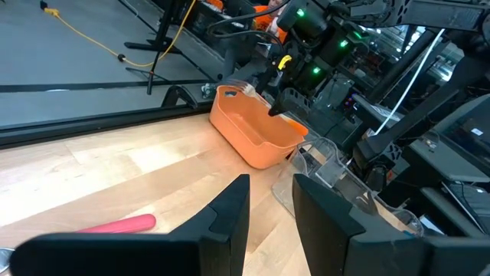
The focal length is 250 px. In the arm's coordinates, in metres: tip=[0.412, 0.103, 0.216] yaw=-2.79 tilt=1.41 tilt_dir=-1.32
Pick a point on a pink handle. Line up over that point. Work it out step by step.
Pink handle: pixel (138, 223)
Where the gripper would land: below the image
Offset right in the image: about -0.038 m
Offset up in the image: about 0.122 m
Image right, in the arm's axes = (cos(yaw), sin(yaw)) = (cos(-2.79), sin(-2.79)) = (-0.939, -0.344)
Image up, in the arm's axes = (-sin(yaw), cos(yaw)) = (0.344, -0.939)
Move = offset right * image right + offset up * image up = -0.038 * (-0.939, -0.344) + 0.122 * (0.344, -0.939) = (0.078, -0.101) m
Target = tip + move = (0.412, 0.103) + (0.078, -0.101) = (0.490, 0.002) m
Distance to move = sqrt(0.078^2 + (-0.101)^2) = 0.128 m
Lined up before the move (within 0.02 m)? 0.128 >= 0.02, so no
